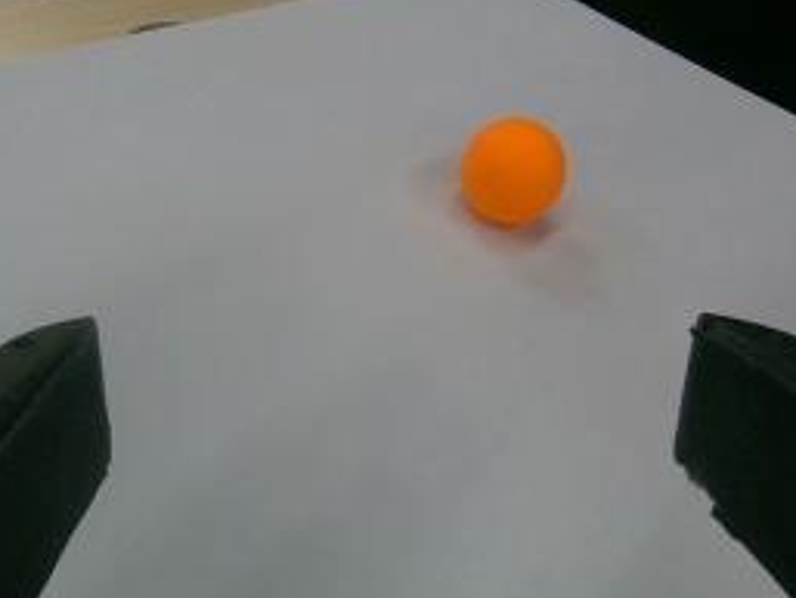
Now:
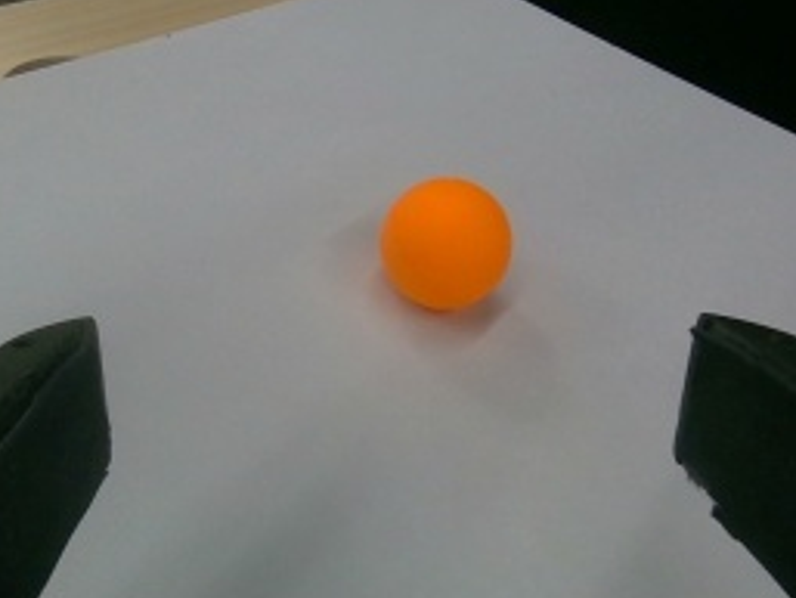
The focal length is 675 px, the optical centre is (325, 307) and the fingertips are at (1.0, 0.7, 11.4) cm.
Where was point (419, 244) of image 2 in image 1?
[493, 170]
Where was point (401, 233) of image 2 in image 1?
[478, 161]
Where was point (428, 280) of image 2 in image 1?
[499, 198]
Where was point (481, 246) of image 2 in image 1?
[543, 172]
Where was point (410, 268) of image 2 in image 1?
[484, 188]
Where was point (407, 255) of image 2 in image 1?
[482, 178]
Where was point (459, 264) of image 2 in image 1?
[525, 186]
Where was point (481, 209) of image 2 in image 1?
[545, 144]
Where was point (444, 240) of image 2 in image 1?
[515, 163]
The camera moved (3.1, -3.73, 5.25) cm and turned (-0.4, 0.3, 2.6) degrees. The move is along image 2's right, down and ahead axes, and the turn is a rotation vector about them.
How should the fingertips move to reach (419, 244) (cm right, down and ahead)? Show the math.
In image 1: (493, 170)
Lens distortion: small
With the camera's turn undone = (493, 170) rotated by (0.4, -0.3, -2.6) degrees = (483, 158)
Parallax in y = 158 - 244 = -86 px
Pixels from centre = 158 - 307 = -149 px
Depth = (focal length · move down - pixels from centre · move ahead) / parallax = (675 · (-3.73) - (-149) · 5.25) / (-86) = (-2517.75 - (-782.25)) / (-86) = -1735.5 / (-86) = 20.2 cm
Right of the camera = (x - centre x) · depth / focal length = (419 - 325) · 20.2 / 675 = 2.8 cm
Down from the camera = (y - centre y) · depth / focal length = (244 - 307) · 20.2 / 675 = -1.9 cm
Offset = (right, down, depth) - fingertips = (2.8, -1.9, 20.2) - (1.0, 0.7, 11.4) = (1.8, -2.6, 8.8) cm
Is that point where the fingertips would close? no
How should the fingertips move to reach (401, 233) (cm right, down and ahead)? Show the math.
In image 1: (478, 161)
Lens distortion: small
With the camera's turn undone = (478, 161) rotated by (0.4, -0.3, -2.6) degrees = (468, 150)
Parallax in y = 150 - 233 = -83 px
Pixels from centre = 150 - 307 = -157 px
Depth = (focal length · move down - pixels from centre · move ahead) / parallax = (675 · (-3.73) - (-157) · 5.25) / (-83) = (-2517.75 - (-824.25)) / (-83) = -1693.5 / (-83) = 20.4 cm
Right of the camera = (x - centre x) · depth / focal length = (401 - 325) · 20.4 / 675 = 2.3 cm
Down from the camera = (y - centre y) · depth / focal length = (233 - 307) · 20.4 / 675 = -2.2 cm
Offset = (right, down, depth) - fingertips = (2.3, -2.2, 20.4) - (1.0, 0.7, 11.4) = (1.3, -2.9, 9.0) cm
Is that point where the fingertips would close? no
